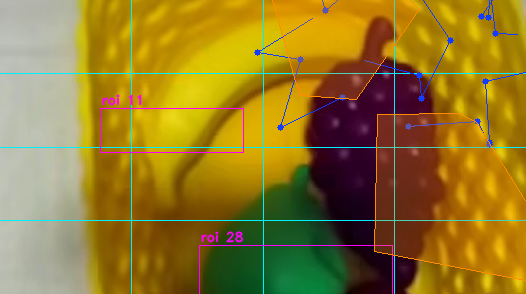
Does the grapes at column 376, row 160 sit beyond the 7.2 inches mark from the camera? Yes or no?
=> Yes.
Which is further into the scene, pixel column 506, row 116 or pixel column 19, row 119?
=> pixel column 19, row 119
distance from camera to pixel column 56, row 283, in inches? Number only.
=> 11.9
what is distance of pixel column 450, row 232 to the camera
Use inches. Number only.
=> 11.8
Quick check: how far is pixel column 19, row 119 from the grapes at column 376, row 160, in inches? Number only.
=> 7.4
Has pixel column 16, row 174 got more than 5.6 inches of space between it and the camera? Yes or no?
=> Yes.
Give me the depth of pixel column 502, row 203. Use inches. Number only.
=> 10.3
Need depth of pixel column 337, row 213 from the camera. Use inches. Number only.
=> 11.3
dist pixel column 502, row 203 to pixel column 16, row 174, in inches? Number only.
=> 9.4
